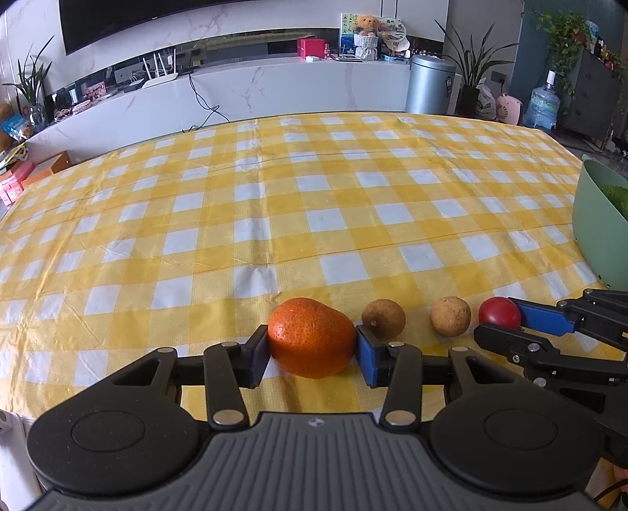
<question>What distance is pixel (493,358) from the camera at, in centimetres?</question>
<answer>16.0</answer>
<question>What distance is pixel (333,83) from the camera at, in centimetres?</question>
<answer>140.1</answer>
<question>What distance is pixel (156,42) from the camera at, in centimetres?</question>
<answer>114.0</answer>
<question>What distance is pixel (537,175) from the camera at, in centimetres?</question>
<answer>33.7</answer>
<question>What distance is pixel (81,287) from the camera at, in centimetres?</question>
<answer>19.3</answer>
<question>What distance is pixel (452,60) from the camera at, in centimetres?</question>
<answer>152.9</answer>
